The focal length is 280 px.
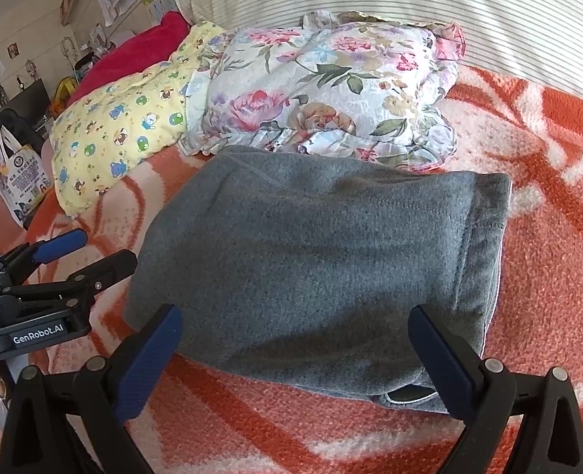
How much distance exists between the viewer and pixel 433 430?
136 mm

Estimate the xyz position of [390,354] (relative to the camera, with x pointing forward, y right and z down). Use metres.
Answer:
(0.131, 0.052, 0.063)

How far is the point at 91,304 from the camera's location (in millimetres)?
122

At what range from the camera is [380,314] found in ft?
0.520

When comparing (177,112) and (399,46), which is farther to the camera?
(177,112)

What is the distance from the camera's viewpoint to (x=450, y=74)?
307 mm

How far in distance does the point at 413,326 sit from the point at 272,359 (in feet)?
0.306

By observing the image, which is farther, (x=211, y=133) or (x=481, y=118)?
(x=211, y=133)

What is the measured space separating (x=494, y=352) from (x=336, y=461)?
0.455 feet

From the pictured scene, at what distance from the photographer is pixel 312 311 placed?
0.174 m

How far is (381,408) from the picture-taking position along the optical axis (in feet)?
0.545

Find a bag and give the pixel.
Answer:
(23, 172)

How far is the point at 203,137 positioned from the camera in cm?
45.9

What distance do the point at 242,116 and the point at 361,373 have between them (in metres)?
0.394

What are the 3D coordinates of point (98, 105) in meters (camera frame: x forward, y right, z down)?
(0.433, -0.412, -0.273)

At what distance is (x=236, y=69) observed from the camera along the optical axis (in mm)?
400

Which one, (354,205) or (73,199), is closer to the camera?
(354,205)

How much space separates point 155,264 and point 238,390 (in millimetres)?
134
